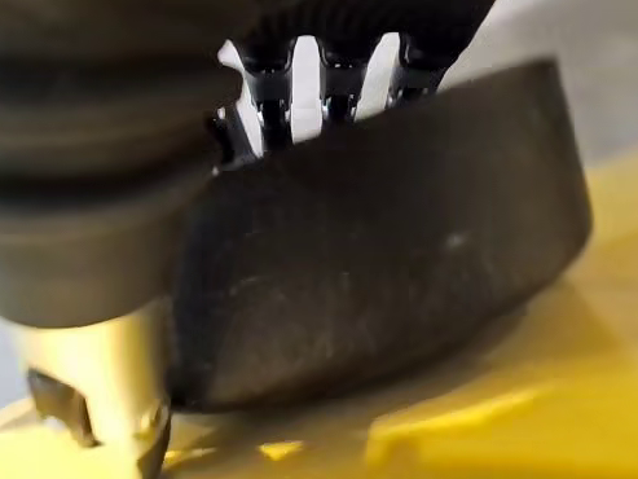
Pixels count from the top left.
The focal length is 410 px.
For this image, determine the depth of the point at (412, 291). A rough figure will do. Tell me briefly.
In camera coordinates, the point at (412, 291) has a depth of 10 cm.
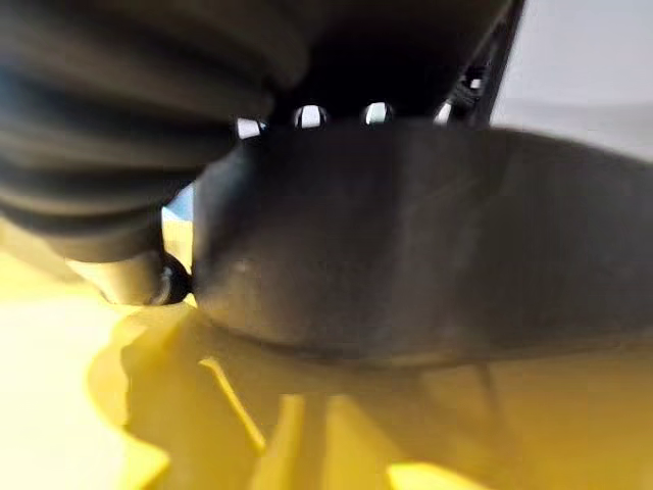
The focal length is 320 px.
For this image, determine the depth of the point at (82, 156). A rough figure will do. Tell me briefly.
In camera coordinates, the point at (82, 156) has a depth of 6 cm.
